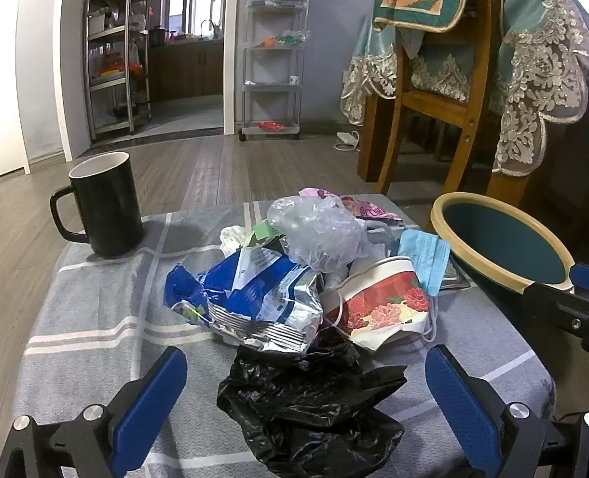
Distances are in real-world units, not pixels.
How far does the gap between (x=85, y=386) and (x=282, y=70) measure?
1807 millimetres

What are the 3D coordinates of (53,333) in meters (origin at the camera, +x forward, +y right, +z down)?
(0.221, -0.252, 0.089)

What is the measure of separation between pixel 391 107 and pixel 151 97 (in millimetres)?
3064

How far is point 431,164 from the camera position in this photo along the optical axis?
149.4 cm

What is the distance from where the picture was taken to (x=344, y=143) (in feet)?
5.36

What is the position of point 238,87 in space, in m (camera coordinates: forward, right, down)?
(1.590, -0.336, -0.909)

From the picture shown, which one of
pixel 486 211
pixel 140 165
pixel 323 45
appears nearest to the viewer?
pixel 486 211

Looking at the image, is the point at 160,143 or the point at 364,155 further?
the point at 160,143

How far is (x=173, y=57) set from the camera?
279.5 cm

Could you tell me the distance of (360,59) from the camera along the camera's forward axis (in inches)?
37.07

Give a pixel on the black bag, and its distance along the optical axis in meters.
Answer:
(309, 415), 0.144 meters

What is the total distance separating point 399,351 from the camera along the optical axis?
0.24m

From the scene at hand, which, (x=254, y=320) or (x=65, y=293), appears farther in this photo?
(x=65, y=293)

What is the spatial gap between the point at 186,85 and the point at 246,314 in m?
3.61

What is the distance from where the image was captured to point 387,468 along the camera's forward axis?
146 mm

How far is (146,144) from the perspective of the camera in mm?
1657

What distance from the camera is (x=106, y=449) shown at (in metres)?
0.05

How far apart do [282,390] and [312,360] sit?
0.03 metres
